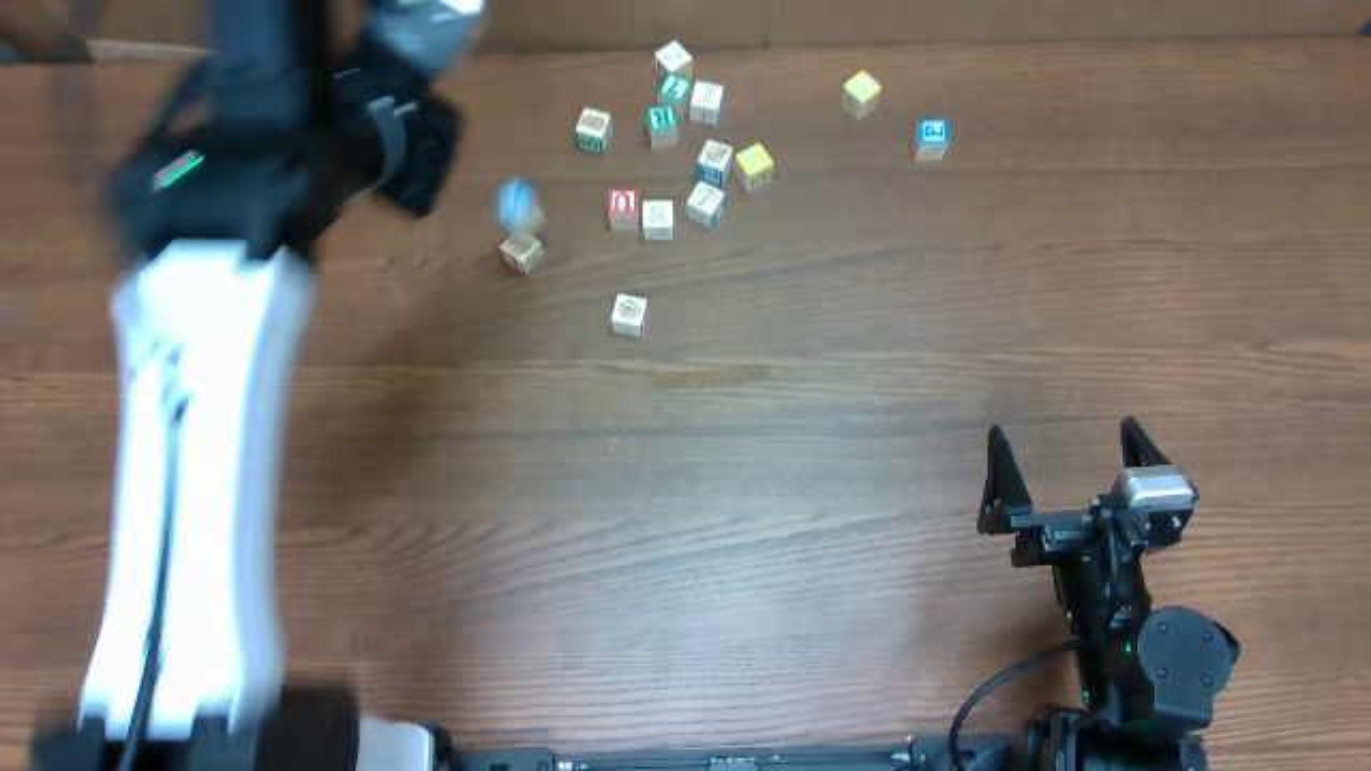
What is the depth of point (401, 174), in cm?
59.9
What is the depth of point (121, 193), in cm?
43.8
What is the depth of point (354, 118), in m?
0.536
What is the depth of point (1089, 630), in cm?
68.2
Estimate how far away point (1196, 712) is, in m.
0.573
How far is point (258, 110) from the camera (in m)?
0.469
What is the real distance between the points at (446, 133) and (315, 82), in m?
0.103
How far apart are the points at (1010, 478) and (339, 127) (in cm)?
50.0
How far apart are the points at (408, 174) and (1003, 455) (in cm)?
45.8
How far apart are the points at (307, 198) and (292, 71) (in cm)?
7.1
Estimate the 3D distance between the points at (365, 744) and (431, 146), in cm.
35.5
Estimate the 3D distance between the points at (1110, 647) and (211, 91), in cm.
61.0
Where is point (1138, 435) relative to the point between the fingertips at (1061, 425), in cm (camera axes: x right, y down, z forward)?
4.9, 0.7, -2.0
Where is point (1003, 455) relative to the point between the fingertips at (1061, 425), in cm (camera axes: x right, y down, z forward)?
-5.2, 2.1, -2.4
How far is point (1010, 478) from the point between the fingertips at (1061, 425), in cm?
7.5
